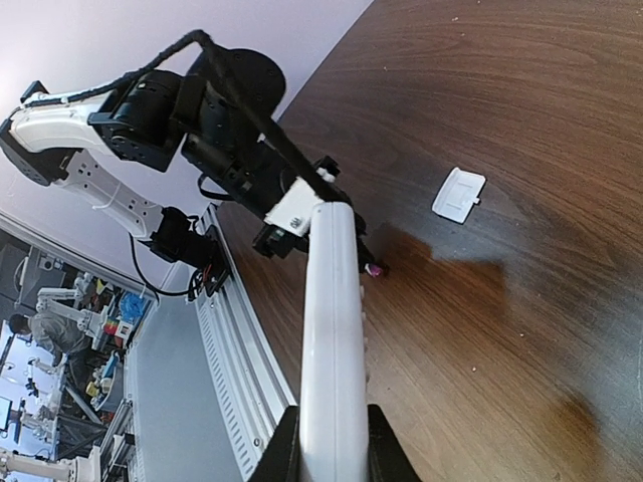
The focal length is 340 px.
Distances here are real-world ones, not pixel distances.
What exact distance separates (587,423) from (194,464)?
0.49 meters

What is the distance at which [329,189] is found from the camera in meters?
0.22

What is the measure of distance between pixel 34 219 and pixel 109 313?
0.73 metres

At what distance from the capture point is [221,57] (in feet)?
0.64

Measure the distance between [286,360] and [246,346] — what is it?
93mm

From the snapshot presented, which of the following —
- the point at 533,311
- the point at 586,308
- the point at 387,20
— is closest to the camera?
the point at 586,308

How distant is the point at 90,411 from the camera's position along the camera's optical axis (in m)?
2.63

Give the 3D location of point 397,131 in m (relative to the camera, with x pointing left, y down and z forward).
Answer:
(-0.088, -0.133, 0.402)

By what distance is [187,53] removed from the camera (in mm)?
632

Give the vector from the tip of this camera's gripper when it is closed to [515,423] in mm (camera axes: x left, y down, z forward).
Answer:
(-124, 67, 86)

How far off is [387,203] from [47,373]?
3.86 m

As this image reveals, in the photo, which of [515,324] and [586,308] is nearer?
[586,308]

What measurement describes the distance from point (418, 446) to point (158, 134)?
12.41 inches

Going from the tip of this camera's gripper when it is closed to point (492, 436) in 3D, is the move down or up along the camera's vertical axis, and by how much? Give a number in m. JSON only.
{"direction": "down", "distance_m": 0.079}

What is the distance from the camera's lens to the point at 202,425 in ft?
1.41

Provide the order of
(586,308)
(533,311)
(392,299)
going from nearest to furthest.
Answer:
(586,308)
(533,311)
(392,299)

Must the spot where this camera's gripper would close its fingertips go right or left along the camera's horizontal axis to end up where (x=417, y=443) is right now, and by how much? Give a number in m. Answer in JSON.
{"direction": "right", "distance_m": 0.068}

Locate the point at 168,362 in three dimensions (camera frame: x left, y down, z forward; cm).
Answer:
(32.1, 25.0, 61.2)

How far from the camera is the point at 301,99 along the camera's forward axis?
2.243 feet

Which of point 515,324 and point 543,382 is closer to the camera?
point 543,382

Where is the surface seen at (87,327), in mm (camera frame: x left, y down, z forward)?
(1003, 375, 1159)

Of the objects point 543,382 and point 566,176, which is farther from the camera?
point 566,176

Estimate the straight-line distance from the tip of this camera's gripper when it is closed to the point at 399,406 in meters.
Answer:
0.18

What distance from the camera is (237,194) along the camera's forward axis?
0.922 ft

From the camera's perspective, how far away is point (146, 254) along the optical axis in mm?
778

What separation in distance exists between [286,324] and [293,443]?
1.093ft

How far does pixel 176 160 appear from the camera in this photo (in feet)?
2.41
